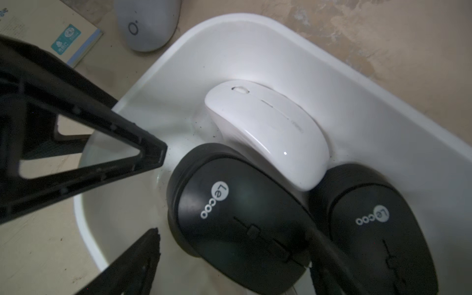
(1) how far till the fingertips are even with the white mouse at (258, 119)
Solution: 52 mm more.
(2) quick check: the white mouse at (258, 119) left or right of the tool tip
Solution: Right for the white mouse at (258, 119).
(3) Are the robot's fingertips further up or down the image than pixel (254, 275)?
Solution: The robot's fingertips are further up in the image.
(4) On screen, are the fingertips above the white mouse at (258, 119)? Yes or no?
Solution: No.
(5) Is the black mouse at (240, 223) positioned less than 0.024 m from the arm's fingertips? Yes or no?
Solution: Yes
